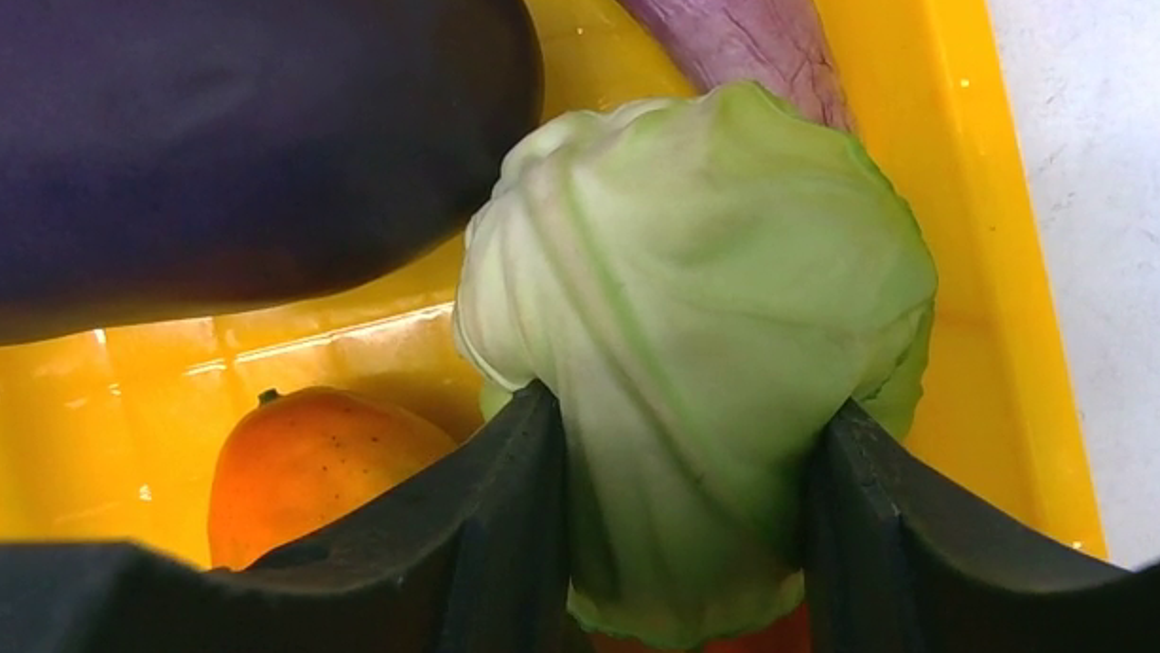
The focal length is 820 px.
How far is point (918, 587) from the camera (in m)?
0.07
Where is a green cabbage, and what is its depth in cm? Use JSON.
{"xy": [697, 273], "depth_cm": 11.9}
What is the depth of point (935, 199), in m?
0.15
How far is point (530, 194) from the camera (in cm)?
12.8
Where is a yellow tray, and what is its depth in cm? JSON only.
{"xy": [67, 428], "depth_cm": 19.4}
